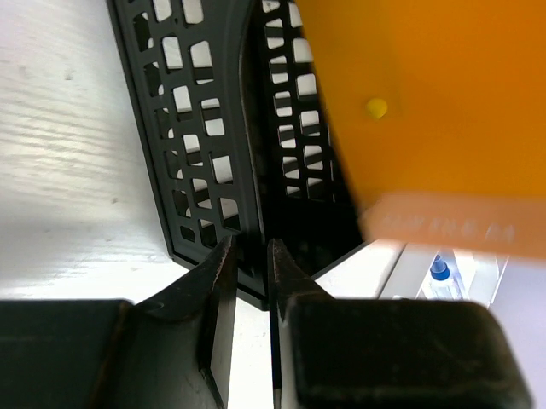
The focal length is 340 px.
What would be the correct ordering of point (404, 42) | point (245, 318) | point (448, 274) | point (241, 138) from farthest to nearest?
point (448, 274) → point (245, 318) → point (241, 138) → point (404, 42)

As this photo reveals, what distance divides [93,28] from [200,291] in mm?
148

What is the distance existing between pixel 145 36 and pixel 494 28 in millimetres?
136

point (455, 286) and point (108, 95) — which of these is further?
point (455, 286)

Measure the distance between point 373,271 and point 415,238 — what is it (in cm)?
22.4

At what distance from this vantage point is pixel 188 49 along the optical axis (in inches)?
5.09

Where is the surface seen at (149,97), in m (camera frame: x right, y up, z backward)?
(-0.056, 0.053, -0.160)

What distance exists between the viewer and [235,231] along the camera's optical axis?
0.152 metres

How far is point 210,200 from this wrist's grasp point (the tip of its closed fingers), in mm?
29

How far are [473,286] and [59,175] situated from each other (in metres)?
0.648

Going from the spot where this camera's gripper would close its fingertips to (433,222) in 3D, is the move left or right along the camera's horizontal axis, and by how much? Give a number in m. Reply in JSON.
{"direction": "right", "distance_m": 0.078}

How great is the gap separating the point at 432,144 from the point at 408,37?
0.130 feet

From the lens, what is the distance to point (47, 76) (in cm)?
15.1

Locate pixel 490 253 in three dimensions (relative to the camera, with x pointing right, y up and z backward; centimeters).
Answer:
(9.1, -1.9, -13.5)

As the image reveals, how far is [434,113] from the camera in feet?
0.377

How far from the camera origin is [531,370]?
0.607 metres

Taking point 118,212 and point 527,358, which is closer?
point 118,212

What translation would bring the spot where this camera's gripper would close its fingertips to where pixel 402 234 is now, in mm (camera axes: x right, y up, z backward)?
(70, 4, -9)

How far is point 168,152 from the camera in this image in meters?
0.171

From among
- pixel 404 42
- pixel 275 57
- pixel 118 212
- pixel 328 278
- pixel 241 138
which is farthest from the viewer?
pixel 328 278

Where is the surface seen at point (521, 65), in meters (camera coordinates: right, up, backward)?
(0.070, 0.039, -0.090)

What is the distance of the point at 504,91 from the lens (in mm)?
97

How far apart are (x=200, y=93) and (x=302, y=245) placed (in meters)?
0.100

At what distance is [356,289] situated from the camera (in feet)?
1.142

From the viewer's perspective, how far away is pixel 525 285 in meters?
0.624

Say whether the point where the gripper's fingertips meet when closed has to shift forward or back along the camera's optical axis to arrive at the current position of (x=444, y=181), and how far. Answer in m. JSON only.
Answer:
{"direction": "back", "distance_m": 0.020}

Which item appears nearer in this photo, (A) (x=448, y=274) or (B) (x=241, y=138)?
(B) (x=241, y=138)
